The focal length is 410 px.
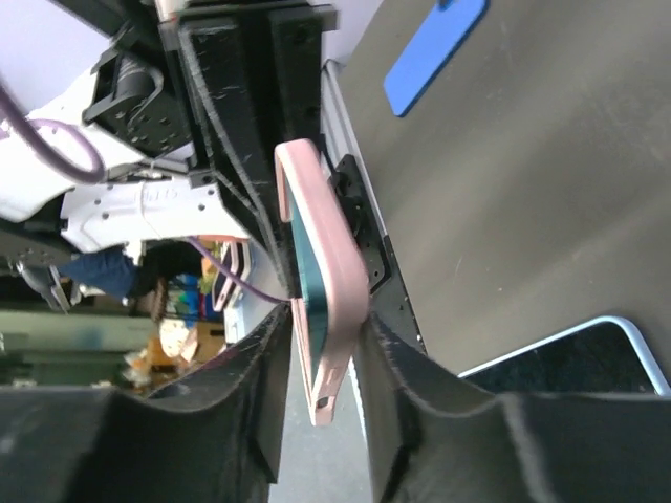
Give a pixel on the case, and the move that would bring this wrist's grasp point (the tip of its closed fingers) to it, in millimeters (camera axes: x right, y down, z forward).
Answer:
(331,241), offset (3, -24, -33)

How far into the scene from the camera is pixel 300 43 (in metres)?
0.173

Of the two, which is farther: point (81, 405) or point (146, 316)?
point (146, 316)

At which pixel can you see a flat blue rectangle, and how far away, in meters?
(435, 52), 0.431 meters

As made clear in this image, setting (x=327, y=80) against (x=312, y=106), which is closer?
(x=312, y=106)

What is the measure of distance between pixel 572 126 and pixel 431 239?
159mm

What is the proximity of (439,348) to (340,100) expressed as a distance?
0.408 m

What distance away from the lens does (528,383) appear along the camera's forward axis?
28.9 cm

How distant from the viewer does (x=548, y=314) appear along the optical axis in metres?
0.295

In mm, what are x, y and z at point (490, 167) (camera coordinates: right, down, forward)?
(135, -77, 358)

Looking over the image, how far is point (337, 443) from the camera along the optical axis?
1.651 ft

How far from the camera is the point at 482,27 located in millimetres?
385

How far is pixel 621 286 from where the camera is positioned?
10.08 inches

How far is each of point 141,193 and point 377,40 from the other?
36.3 centimetres

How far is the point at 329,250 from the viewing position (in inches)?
4.52

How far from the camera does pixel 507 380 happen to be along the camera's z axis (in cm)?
30.5

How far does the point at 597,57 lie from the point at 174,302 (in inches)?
132.28

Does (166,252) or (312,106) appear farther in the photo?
(166,252)

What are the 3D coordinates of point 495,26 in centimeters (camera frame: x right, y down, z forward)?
(14.7, -20.9, 37.2)
